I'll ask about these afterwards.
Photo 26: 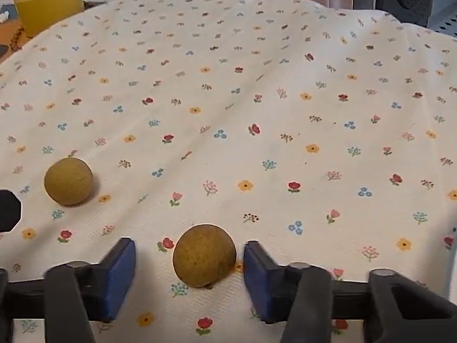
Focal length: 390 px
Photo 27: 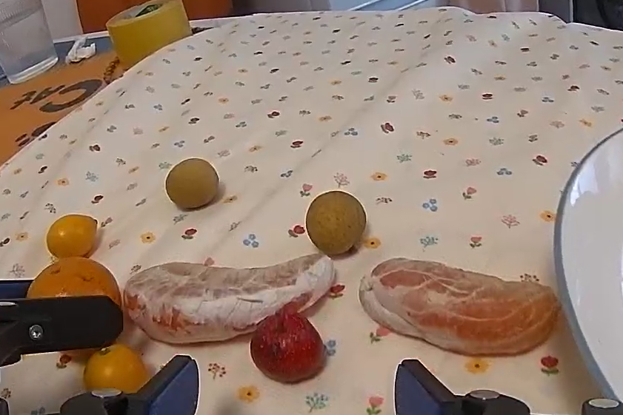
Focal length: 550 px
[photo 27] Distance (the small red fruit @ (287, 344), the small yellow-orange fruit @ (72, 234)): 15 cm
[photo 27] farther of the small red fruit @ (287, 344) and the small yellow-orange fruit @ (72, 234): The small yellow-orange fruit
